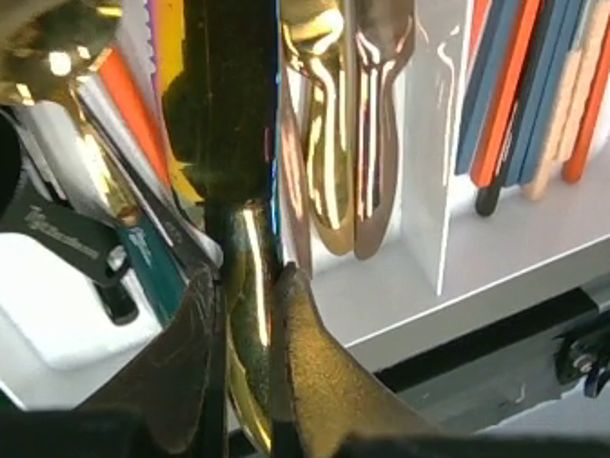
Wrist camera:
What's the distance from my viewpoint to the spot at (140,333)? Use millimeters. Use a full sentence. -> From the viewpoint of this photo, the spot at (140,333) is 287 millimeters away.
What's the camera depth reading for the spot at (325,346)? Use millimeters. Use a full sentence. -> The depth at the spot at (325,346) is 102 millimeters.
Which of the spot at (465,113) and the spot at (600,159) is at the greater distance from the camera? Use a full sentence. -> Given the spot at (465,113) and the spot at (600,159), the farther one from the lens is the spot at (600,159).
